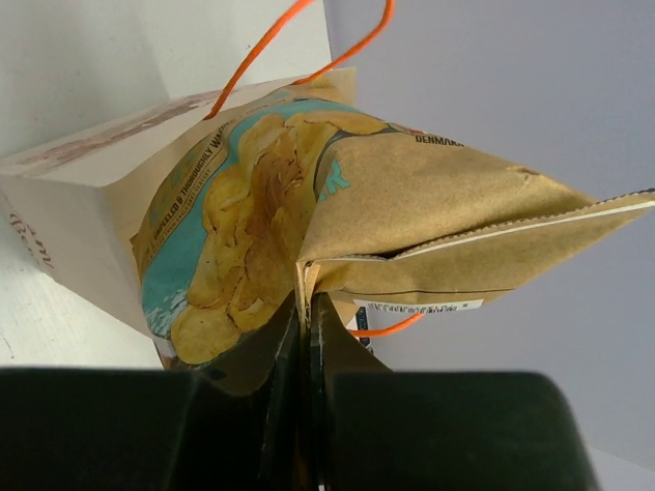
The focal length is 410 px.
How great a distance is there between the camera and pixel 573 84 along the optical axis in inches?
18.87

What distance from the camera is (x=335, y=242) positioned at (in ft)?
0.375

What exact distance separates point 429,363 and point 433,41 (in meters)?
0.572

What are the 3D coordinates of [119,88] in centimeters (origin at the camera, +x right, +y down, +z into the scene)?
(-22.3, -16.9, 43.4)

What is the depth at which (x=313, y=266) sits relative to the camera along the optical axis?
119 millimetres

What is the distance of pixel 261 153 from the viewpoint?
0.526 ft

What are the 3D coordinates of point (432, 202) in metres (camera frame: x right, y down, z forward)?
(0.029, -0.012, 0.111)

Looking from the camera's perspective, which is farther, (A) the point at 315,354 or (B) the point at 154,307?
(B) the point at 154,307

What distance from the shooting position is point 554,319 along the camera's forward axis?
60.1cm

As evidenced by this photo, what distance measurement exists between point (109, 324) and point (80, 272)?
0.611ft

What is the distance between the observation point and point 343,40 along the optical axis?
25.85 inches

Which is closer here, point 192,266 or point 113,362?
point 192,266

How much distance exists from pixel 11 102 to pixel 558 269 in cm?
66.9

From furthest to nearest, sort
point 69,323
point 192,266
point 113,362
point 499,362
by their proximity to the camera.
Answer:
point 499,362 → point 113,362 → point 69,323 → point 192,266

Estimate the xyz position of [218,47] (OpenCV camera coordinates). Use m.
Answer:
(-0.139, -0.252, 0.515)

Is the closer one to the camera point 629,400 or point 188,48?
point 188,48

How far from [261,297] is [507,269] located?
3.38 inches

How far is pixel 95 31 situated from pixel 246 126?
0.350m

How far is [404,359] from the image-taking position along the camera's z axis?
33.18 inches

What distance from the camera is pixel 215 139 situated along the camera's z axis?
187mm

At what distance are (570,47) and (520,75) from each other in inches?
2.31

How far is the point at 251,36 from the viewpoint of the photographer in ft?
1.804

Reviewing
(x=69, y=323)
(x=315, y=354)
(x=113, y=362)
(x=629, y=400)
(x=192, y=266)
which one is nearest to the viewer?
(x=315, y=354)
